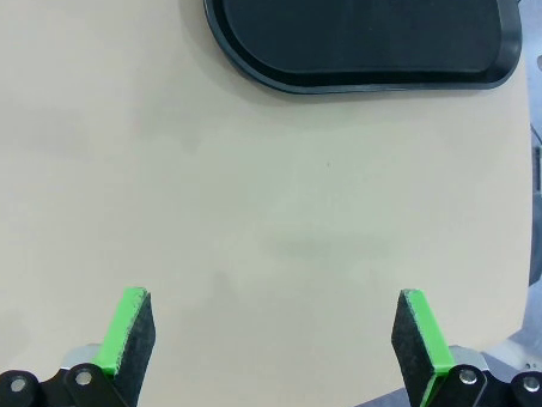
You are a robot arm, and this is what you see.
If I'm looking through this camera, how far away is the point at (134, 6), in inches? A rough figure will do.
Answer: Approx. 9 inches.
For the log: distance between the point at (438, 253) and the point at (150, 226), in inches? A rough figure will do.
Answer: Approx. 9 inches.
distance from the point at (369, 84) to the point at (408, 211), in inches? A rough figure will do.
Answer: Approx. 4 inches.
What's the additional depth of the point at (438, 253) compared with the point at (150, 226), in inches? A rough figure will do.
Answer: Approx. 3 inches.
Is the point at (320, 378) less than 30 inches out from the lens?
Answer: Yes.
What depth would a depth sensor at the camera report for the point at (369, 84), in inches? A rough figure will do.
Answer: Approx. 11 inches.
